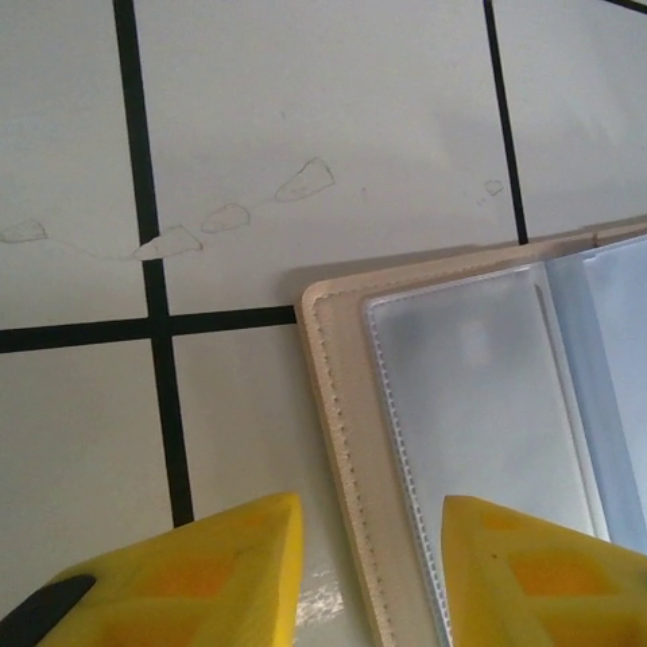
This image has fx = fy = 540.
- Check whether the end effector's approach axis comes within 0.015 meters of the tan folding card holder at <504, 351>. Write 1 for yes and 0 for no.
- 0
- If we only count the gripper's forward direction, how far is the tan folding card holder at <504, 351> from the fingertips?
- Around 2.1 inches.
